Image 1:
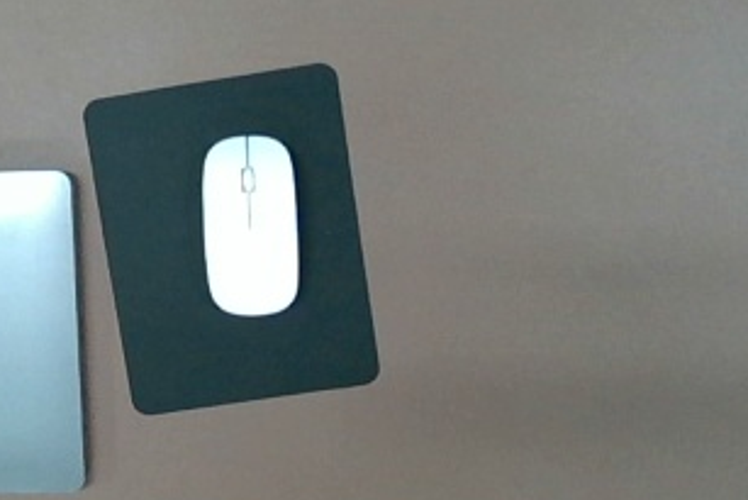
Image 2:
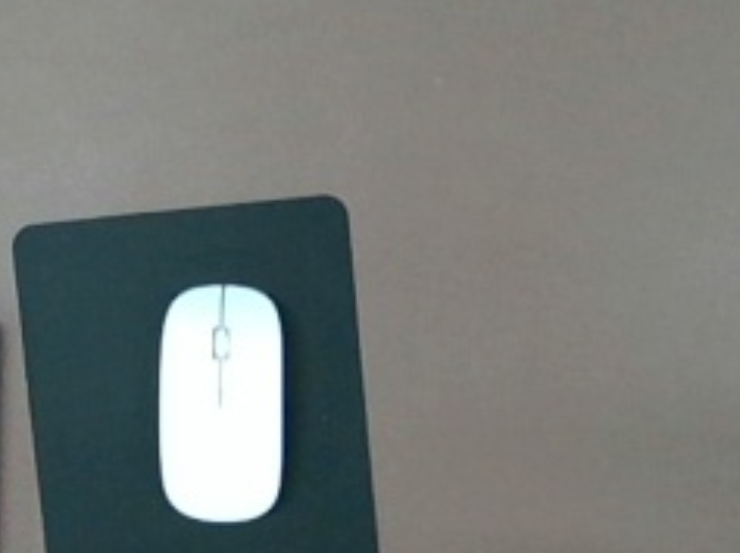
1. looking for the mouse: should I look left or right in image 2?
left
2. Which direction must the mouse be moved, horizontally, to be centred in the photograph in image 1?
right
